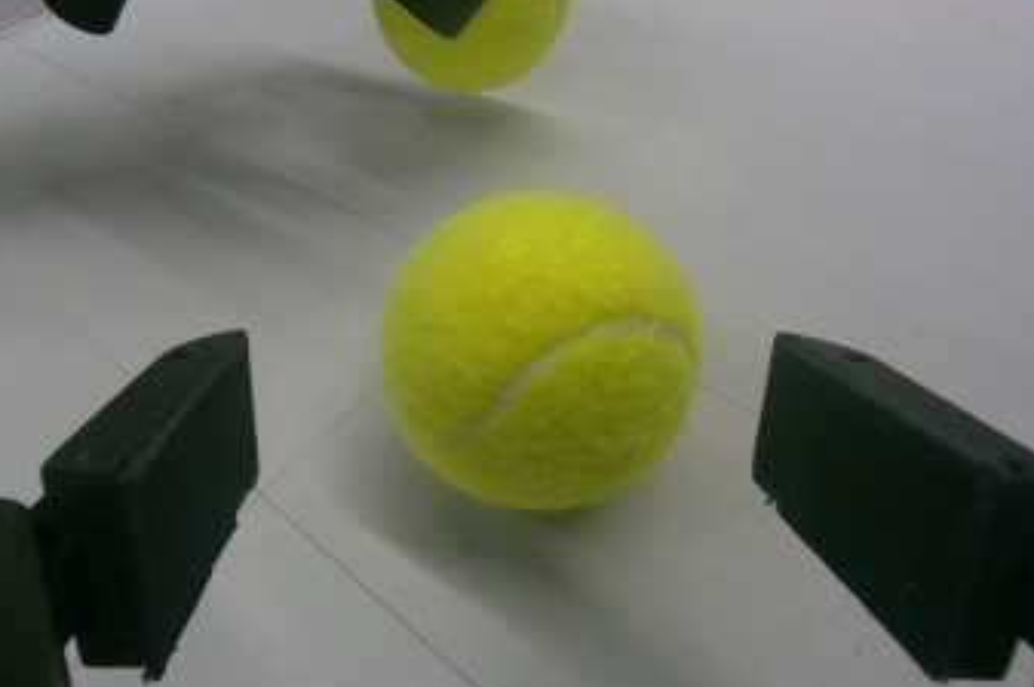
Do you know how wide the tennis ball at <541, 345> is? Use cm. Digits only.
6.0
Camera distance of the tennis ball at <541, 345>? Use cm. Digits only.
11.4
